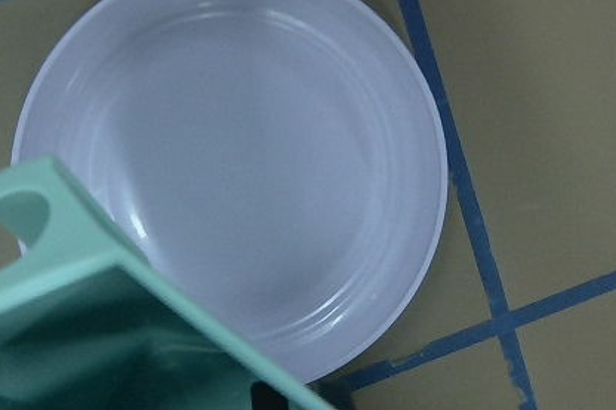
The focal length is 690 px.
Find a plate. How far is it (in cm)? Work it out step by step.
Pixel: (231, 102)
Edge pixels: (92, 8), (427, 265)
Apparent span = sqrt((427 - 92)^2 + (265 - 8)^2) = 422 px
Actual span ≈ 19.3 cm
Depth = focal length * actual span / apparent span = 690 * 19.3 / 422 = 31.6 cm
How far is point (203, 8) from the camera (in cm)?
31.2
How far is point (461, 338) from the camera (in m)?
0.362
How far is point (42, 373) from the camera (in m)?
0.170
